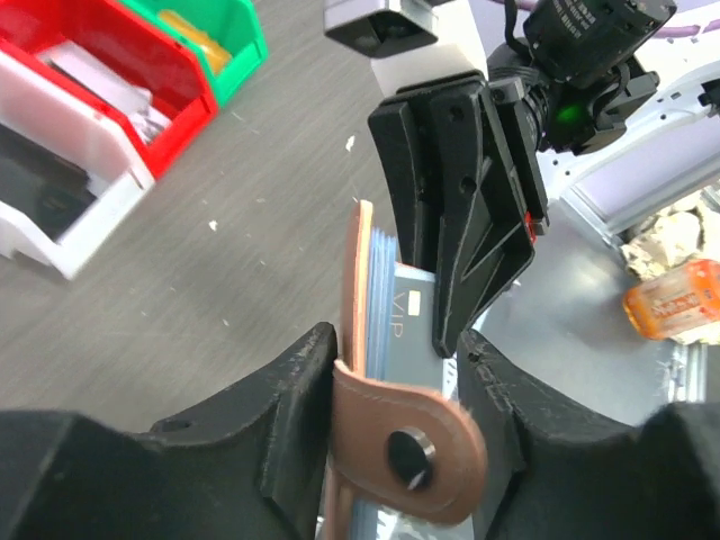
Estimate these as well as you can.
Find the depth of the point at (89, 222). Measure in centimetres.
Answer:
42.2 centimetres
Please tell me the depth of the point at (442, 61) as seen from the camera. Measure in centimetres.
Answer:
22.3 centimetres
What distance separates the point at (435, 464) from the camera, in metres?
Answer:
0.097 metres
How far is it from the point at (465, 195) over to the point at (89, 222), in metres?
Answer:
0.338 metres
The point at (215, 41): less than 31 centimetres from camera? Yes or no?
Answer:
no
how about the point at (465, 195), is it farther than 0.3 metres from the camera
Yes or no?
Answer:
no
